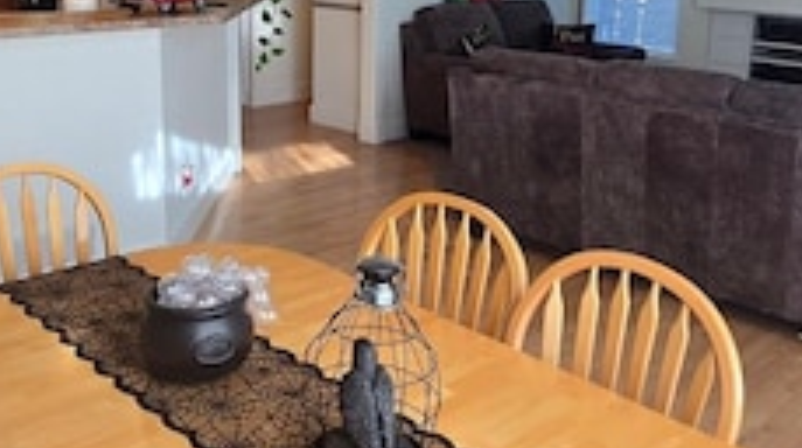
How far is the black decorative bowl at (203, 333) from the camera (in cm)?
155.7
